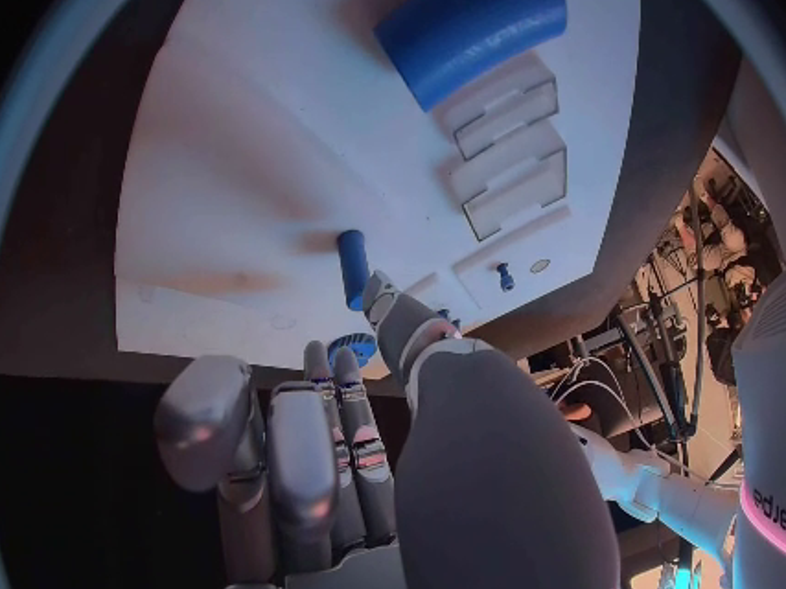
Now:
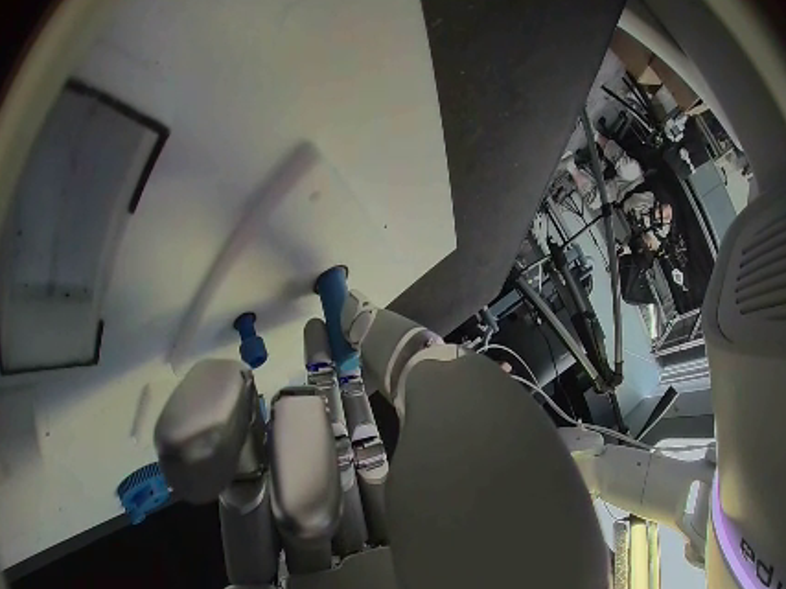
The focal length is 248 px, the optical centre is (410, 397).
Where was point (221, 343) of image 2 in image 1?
[484, 274]
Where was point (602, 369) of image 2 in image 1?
[679, 417]
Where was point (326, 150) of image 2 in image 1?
[571, 211]
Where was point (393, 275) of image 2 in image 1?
[557, 278]
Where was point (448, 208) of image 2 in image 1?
[597, 249]
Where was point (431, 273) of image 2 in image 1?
[572, 286]
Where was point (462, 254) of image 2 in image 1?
[592, 280]
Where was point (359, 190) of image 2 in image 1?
[571, 230]
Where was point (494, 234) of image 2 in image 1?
[614, 272]
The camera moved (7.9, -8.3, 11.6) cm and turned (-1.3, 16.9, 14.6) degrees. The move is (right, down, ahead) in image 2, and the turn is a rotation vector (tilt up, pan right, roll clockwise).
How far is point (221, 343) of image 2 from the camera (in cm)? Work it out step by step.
Match in image 1: (484, 274)
Lens distortion: too large to triangulate
Depth by eye ≈ 10.9 cm
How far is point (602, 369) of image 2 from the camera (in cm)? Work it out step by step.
Match in image 1: (679, 417)
Lens distortion: too large to triangulate
Depth by eye ≈ 54.1 cm
